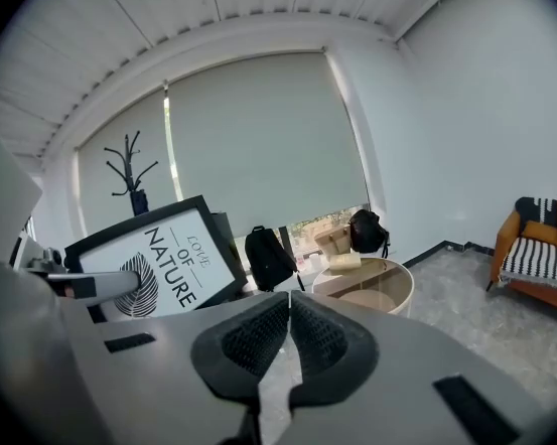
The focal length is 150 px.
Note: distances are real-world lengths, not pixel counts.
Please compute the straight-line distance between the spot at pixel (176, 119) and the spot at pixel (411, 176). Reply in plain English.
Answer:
Around 2.56 m, point to point.
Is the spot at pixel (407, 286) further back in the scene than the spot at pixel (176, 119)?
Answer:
no
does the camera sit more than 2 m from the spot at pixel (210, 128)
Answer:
no
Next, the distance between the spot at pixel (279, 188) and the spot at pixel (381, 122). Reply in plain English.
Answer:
1.23 m or so.
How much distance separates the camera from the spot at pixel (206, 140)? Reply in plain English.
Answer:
The depth is 1.34 m.
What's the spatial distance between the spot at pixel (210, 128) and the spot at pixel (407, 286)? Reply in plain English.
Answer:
My estimate is 2.07 m.
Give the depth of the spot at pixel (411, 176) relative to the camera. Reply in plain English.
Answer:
Close to 1.23 m.
